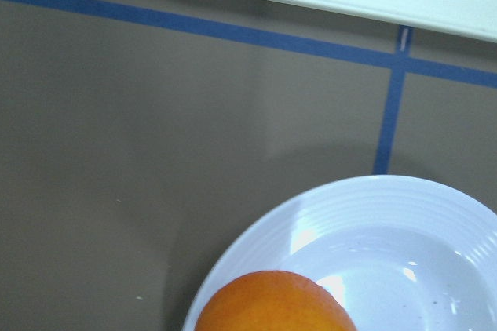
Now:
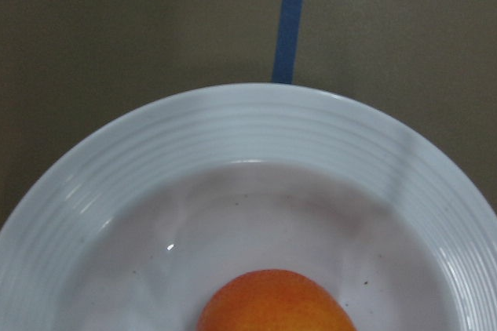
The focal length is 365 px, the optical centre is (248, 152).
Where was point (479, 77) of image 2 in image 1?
out of view
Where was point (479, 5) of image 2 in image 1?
out of view
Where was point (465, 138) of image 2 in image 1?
out of view
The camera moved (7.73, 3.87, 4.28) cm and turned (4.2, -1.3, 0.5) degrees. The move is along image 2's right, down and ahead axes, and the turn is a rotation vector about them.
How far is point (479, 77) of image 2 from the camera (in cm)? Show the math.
In image 1: out of view, so can't triangulate
Estimated depth ≈ 20.6 cm
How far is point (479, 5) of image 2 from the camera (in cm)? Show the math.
In image 1: out of view, so can't triangulate
Estimated depth ≈ 20.5 cm
